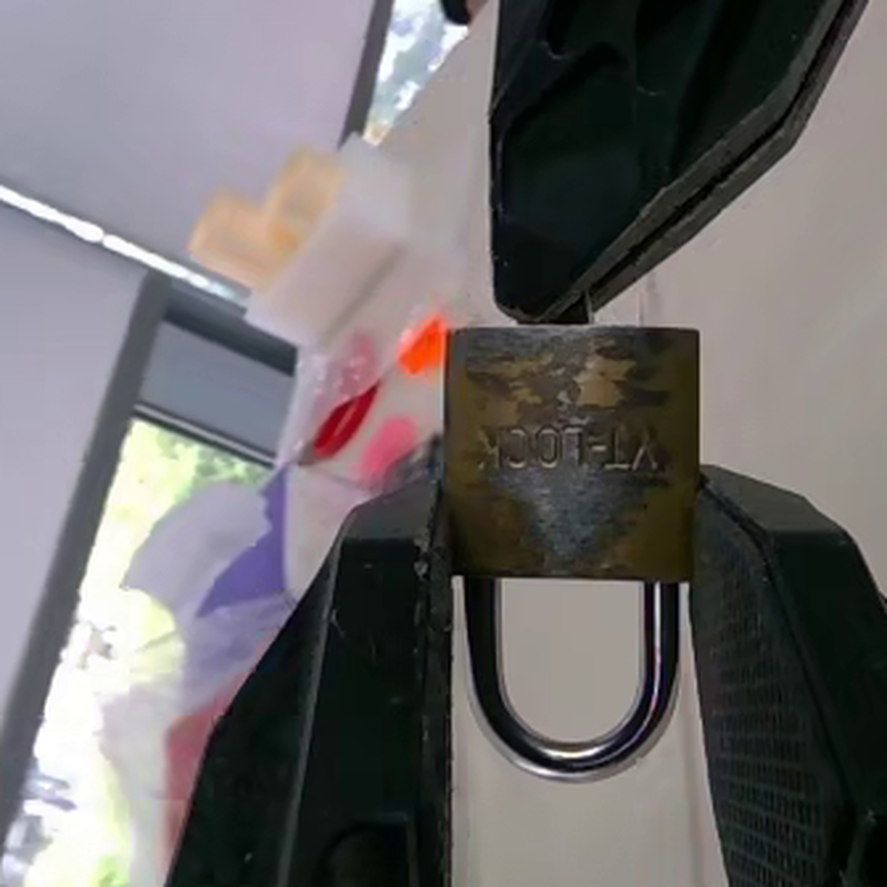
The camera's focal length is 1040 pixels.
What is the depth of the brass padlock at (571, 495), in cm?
10.7
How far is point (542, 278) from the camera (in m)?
0.10
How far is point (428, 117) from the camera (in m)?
0.71
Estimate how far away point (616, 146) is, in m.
0.09
